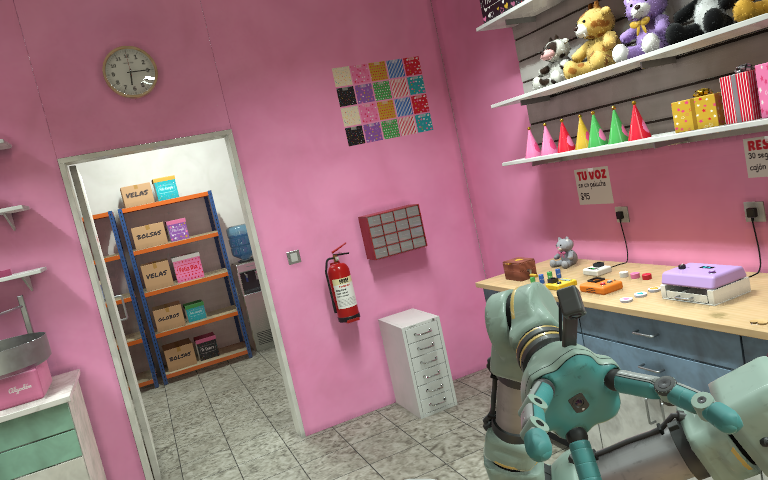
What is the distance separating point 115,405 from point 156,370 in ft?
9.699

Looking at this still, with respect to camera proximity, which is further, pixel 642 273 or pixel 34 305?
pixel 34 305

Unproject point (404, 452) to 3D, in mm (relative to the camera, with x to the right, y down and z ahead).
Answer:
(120, 1240, 3500)

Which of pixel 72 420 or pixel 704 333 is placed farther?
pixel 72 420

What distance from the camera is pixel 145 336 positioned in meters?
5.904

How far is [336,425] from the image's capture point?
13.442 feet

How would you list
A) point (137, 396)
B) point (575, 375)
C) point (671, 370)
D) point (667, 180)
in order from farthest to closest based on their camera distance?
point (137, 396), point (667, 180), point (671, 370), point (575, 375)

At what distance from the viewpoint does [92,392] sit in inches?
138.39

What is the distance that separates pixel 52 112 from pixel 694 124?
3281 millimetres

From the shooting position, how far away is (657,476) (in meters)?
0.689

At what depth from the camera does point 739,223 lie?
2.536 m

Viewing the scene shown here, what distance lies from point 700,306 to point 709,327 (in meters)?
0.191

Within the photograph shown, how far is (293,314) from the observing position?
397.0cm

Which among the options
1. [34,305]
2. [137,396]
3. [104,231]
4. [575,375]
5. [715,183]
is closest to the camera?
[575,375]

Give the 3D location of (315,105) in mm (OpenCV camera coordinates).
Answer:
(-456, -895, 3994)

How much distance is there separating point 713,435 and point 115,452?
366.9 centimetres

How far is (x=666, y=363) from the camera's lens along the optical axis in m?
2.332

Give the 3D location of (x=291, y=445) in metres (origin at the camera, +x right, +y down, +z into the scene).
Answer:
(-0.606, 1.347, 3.933)

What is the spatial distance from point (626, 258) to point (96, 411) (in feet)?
10.264

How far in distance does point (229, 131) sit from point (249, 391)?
2.483 meters

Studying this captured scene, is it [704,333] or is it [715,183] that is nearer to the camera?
[704,333]

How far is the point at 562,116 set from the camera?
10.961 feet

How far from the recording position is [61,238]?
11.267 ft
